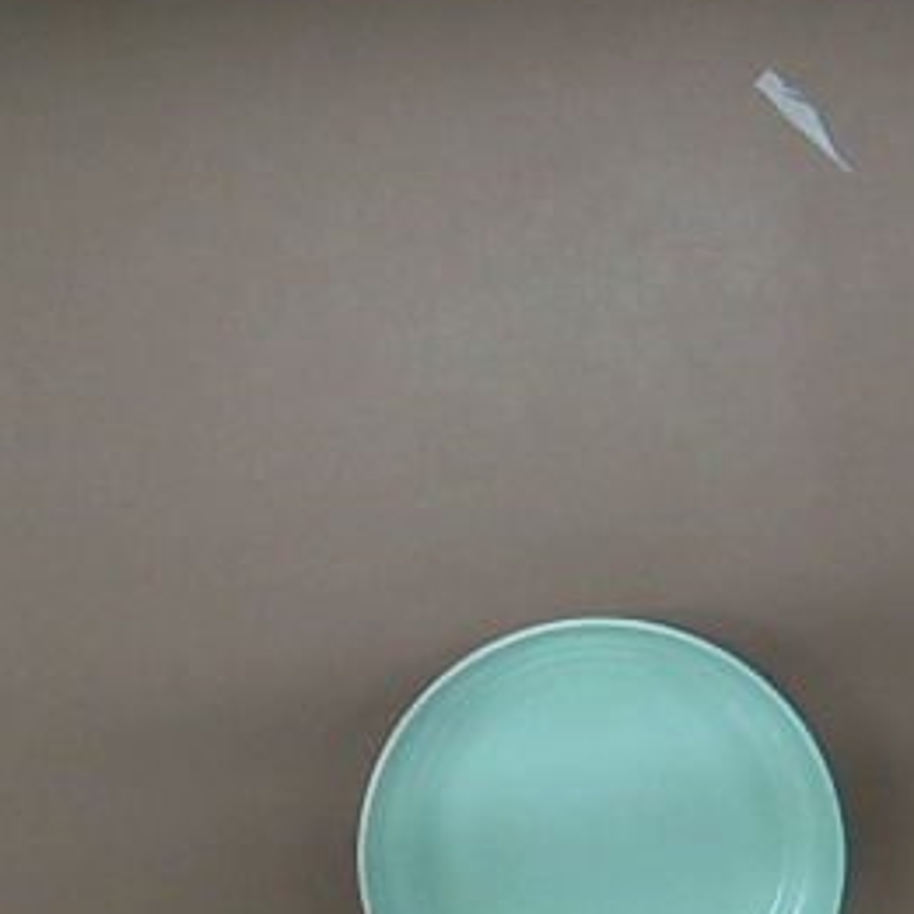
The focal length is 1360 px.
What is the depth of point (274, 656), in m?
0.58
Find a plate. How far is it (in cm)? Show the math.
Position in the image: (604, 863)
Opposite edges: (358, 857), (842, 857)
Apparent span = 842 - 358 = 484 px
Actual span ≈ 19.7 cm
Depth = focal length * actual span / apparent span = 1360 * 19.7 / 484 = 55.4 cm
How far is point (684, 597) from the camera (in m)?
0.57
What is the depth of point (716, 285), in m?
0.57
